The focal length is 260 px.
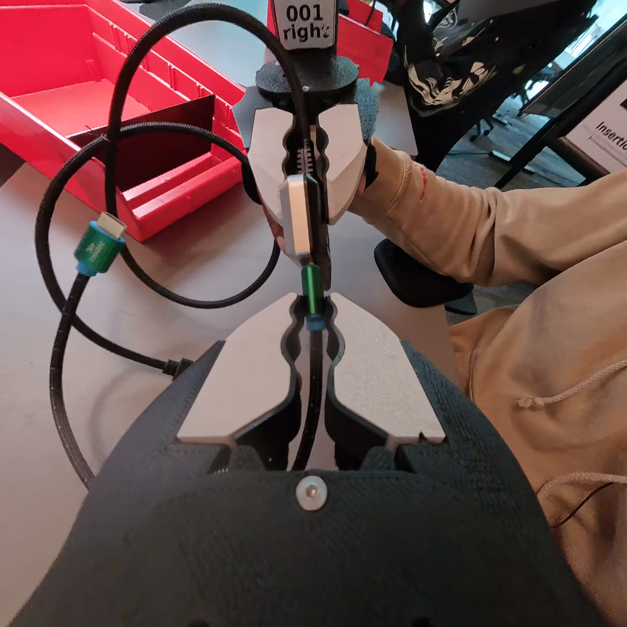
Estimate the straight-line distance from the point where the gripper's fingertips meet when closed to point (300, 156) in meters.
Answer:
0.08

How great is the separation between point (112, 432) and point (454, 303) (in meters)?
0.52

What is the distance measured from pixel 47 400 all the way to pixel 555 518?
1.557 ft

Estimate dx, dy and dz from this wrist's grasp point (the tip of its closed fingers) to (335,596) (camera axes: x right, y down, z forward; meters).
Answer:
(0.004, 0.051, -0.106)

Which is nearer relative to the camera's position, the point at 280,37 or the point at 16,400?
the point at 280,37

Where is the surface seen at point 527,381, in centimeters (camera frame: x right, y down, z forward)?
(25.0, 8.0, 30.8)

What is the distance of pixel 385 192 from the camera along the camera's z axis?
0.29 meters

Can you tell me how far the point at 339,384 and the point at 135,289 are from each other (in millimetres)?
279

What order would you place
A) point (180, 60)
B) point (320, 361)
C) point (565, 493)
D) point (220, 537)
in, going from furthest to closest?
point (180, 60) → point (565, 493) → point (320, 361) → point (220, 537)

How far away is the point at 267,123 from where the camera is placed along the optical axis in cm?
16.8

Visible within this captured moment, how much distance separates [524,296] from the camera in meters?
1.73

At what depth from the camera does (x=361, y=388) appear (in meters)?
0.08

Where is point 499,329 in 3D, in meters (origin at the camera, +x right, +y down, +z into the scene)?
(0.272, 0.024, 0.385)

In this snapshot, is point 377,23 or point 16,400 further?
point 377,23

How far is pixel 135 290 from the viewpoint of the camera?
0.894 feet

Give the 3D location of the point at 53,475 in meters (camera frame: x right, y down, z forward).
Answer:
(-0.190, 0.119, 0.192)

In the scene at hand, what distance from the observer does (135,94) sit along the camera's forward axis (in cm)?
39.4

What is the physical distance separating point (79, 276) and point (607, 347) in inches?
17.68

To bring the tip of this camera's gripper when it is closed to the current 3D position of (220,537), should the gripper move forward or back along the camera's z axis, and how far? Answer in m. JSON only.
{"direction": "back", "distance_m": 0.100}

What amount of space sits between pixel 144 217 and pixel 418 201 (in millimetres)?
295

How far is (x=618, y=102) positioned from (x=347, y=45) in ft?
1.71

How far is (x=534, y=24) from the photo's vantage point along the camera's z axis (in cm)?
67.4

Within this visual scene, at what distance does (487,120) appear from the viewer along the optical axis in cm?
294.2

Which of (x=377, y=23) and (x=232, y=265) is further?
(x=377, y=23)

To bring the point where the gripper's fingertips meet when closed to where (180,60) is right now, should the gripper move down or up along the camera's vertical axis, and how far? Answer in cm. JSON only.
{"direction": "up", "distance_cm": 31.1}

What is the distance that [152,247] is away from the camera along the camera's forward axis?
0.987ft

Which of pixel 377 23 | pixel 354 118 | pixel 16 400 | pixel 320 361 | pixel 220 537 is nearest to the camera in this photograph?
pixel 220 537
